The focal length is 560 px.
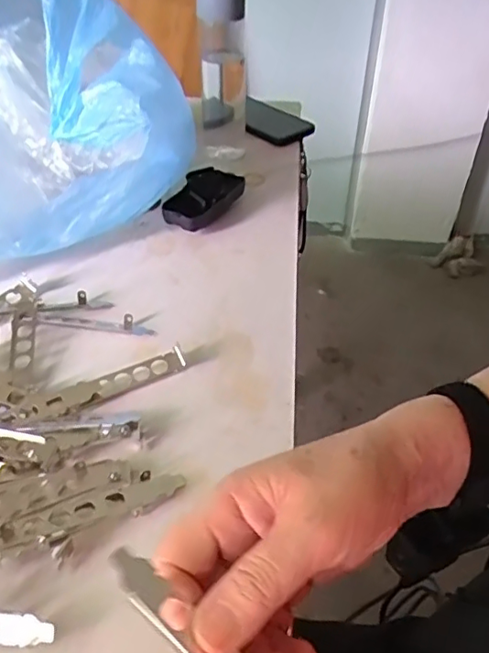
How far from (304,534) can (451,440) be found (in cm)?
10.6

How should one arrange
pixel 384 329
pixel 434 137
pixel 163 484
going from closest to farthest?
pixel 163 484 → pixel 434 137 → pixel 384 329

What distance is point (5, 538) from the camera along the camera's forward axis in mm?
343

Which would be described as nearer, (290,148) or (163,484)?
(163,484)

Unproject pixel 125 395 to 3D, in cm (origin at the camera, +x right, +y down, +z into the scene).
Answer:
(-9.2, 5.4, 43.9)

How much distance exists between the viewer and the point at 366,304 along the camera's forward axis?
1.68 meters

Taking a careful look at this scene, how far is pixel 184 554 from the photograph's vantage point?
0.25 metres

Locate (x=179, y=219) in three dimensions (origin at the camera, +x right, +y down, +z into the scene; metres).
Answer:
(-0.068, -0.112, 0.596)

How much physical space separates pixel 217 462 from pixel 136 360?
127 mm

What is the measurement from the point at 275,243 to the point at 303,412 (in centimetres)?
77.8

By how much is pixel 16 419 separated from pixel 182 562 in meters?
0.22

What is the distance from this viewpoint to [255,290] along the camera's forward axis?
545 mm

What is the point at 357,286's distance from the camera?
165.7 cm

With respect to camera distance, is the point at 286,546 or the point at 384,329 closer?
the point at 286,546

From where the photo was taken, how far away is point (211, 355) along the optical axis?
47.8cm

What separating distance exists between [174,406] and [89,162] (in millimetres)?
330

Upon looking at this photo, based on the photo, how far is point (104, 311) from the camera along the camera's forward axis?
0.52 m

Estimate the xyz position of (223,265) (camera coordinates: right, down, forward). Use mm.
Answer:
(-21, -62, 575)

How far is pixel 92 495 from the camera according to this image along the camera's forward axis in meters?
0.36

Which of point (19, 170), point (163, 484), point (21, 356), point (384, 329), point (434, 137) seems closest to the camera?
point (163, 484)

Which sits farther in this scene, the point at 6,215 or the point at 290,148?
the point at 290,148

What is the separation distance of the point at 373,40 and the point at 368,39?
0.263 feet

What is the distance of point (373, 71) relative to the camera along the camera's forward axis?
1714 millimetres
